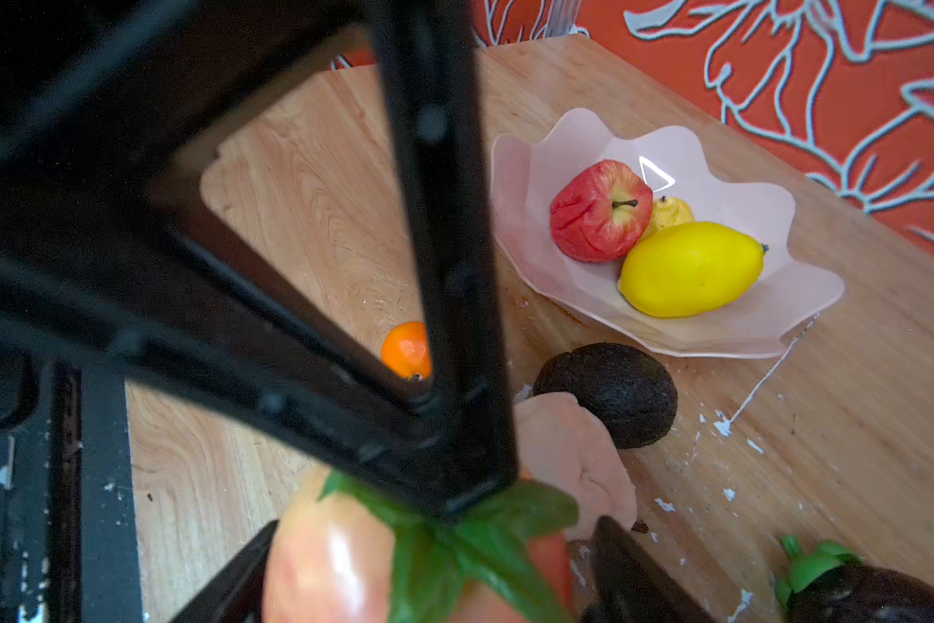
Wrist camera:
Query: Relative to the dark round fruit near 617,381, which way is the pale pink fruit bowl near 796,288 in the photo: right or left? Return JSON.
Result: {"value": "right"}
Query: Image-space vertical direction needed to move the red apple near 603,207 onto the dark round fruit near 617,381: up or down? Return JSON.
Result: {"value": "down"}
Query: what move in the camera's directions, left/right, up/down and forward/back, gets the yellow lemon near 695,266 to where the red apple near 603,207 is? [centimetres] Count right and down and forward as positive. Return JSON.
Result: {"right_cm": -5, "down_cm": -5, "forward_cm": 3}
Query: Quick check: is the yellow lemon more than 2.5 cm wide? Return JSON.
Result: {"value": true}
